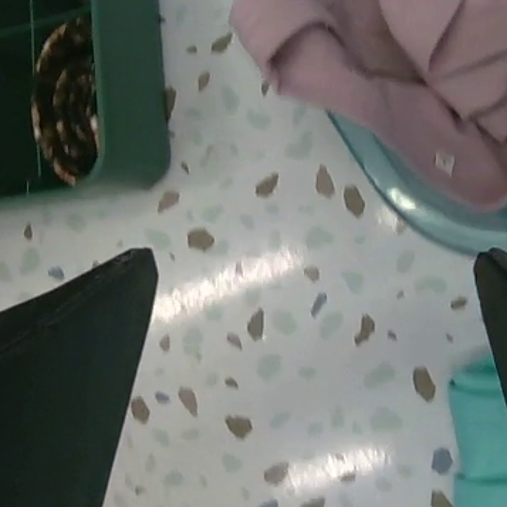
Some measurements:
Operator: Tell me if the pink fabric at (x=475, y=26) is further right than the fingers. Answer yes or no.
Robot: yes
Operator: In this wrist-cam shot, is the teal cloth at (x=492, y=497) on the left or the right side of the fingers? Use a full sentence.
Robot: Relative to the gripper, the teal cloth at (x=492, y=497) is on the right.
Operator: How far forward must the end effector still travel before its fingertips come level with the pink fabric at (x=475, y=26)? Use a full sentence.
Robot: Only counting the approach direction, the pink fabric at (x=475, y=26) is forward of the fingertip plane by 16.2 cm.
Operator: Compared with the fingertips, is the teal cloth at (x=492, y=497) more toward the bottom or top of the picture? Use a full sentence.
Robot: The teal cloth at (x=492, y=497) is closer to the bottom edge than the fingertips.
